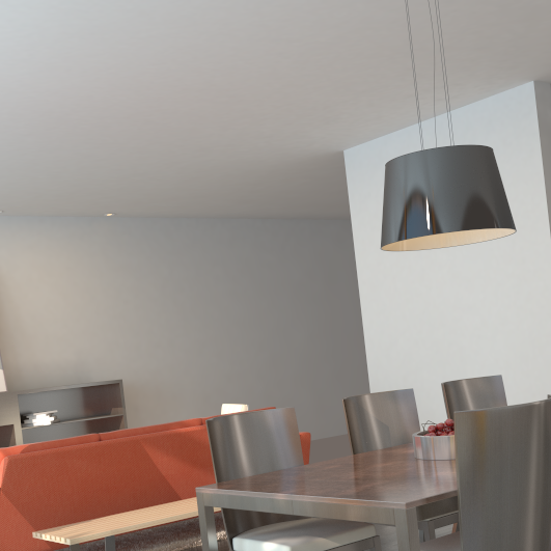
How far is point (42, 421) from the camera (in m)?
10.010
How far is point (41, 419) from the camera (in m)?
10.010
